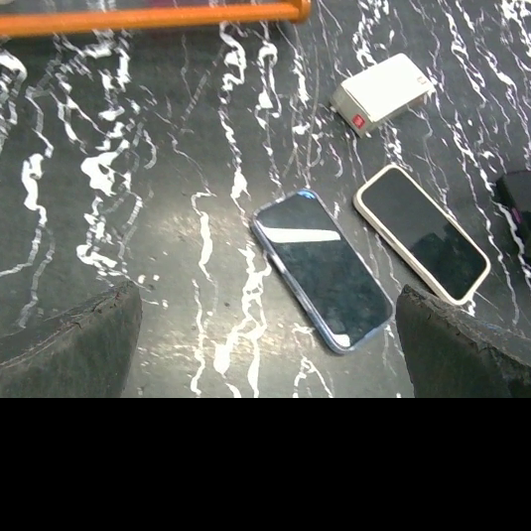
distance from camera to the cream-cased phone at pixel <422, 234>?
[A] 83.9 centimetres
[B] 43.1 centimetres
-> B
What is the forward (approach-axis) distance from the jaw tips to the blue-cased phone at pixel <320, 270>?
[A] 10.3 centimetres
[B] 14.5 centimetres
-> B
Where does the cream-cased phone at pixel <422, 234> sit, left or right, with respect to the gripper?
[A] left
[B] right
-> B
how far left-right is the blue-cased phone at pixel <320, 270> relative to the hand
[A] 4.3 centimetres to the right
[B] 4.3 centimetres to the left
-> A
